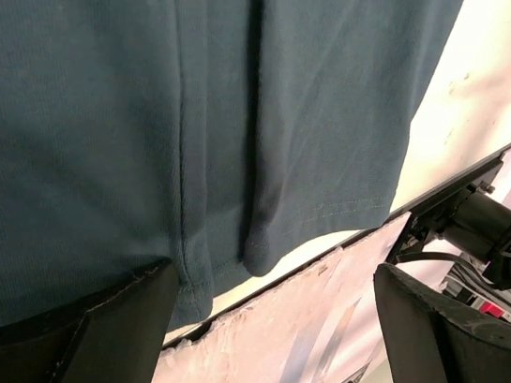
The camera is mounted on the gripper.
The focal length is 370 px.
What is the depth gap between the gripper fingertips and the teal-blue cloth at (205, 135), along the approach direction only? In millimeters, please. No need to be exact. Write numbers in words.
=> Seventeen millimetres
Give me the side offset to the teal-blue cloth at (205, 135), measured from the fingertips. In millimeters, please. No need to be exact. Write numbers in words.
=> Twenty-one millimetres to the left
